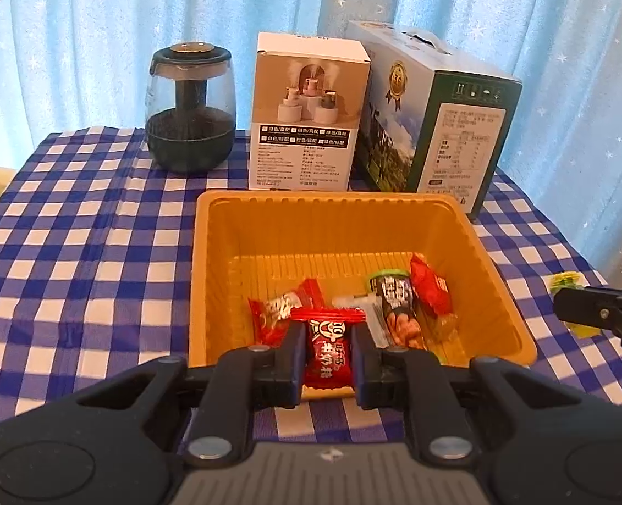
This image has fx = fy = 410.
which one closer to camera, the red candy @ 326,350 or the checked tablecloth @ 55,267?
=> The red candy
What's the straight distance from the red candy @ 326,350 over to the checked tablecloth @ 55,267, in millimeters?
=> 367 mm
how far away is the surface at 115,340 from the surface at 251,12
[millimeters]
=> 639 mm
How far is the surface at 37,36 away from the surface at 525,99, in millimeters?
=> 1081 mm
